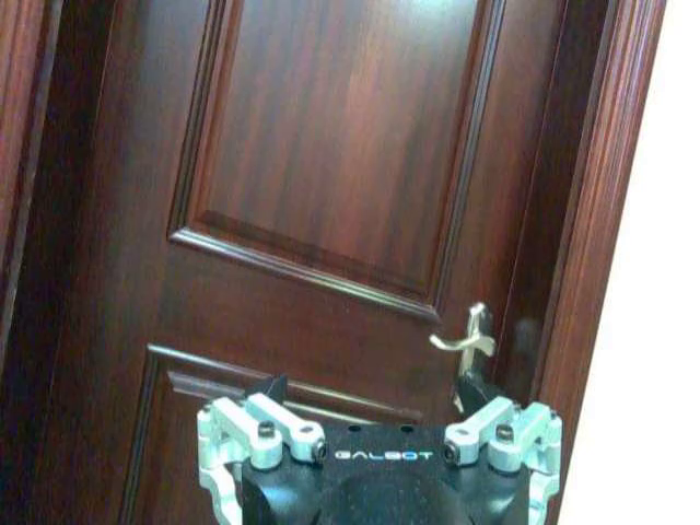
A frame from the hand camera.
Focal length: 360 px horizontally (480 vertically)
What's the range from the camera to pixel [96, 222]?
53.0 centimeters
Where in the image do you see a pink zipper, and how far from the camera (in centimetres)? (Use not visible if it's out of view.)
not visible
Where in the image can you see a handle? (Use not visible if it's out of view.)
[467, 338]
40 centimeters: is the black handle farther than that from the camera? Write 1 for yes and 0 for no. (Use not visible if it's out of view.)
not visible
Distance from camera to pixel [6, 170]: does it exceed 20 centimeters? Write 1 for yes and 0 for no.
1
